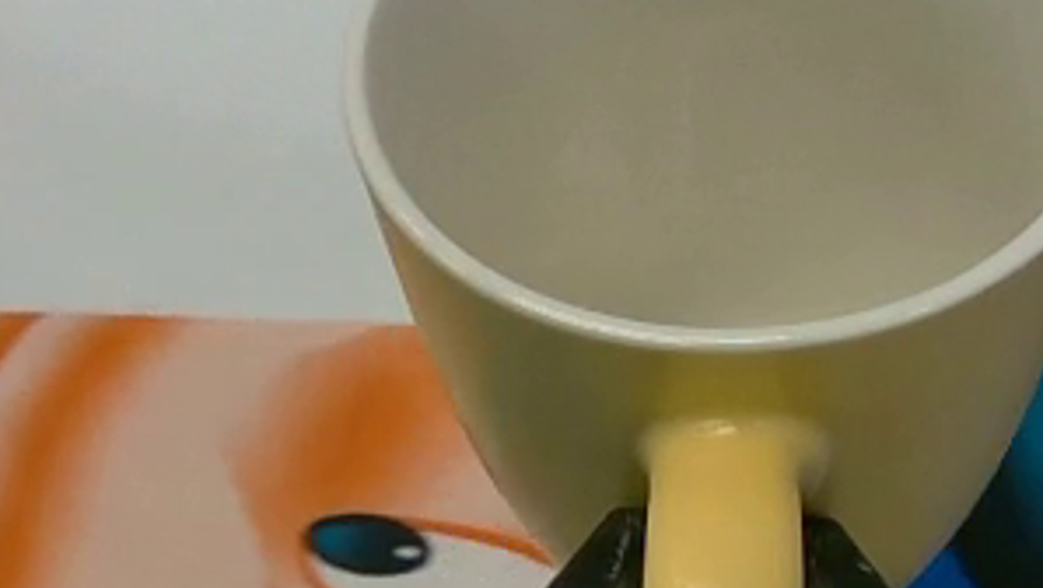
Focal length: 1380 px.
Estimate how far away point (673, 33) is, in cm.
17.8
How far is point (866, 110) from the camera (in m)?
0.183
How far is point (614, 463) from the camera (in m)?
0.139
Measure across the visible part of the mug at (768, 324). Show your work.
Actual size ≈ 8.0 cm
Opposite edges: (347, 102), (1006, 450)
Apparent size = √((1006 - 347)² + (450 - 102)²) = 745 px
